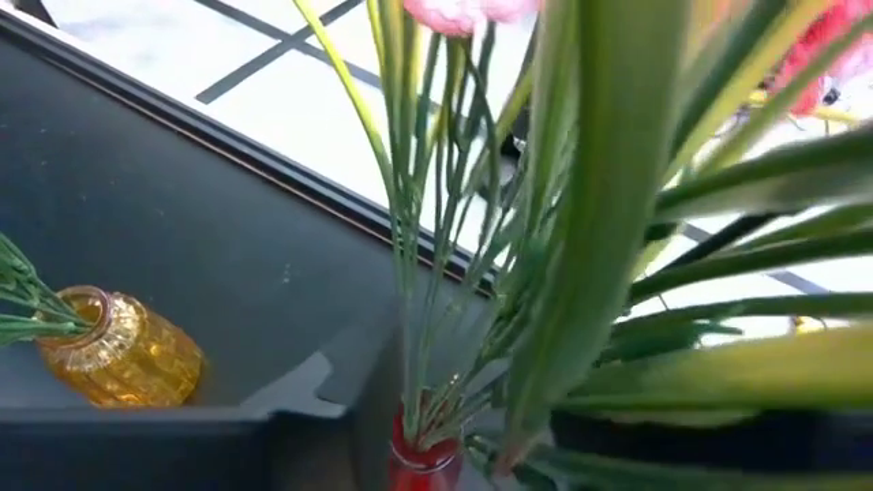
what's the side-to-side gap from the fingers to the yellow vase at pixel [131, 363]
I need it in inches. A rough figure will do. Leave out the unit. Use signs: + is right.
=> -7
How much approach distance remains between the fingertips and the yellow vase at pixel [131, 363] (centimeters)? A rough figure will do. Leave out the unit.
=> 11
